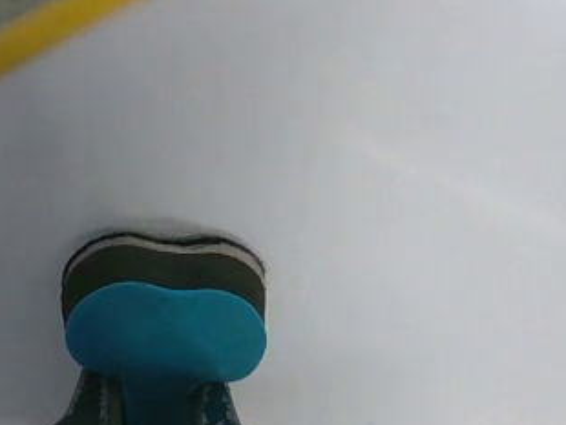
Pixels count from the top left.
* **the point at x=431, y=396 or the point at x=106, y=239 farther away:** point at x=431, y=396
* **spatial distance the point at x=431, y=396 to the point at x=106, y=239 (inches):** 3.2
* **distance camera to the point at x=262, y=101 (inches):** 5.0
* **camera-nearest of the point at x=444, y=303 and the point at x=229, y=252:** point at x=229, y=252
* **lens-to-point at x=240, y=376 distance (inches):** 4.9
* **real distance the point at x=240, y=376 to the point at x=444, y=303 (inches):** 1.9
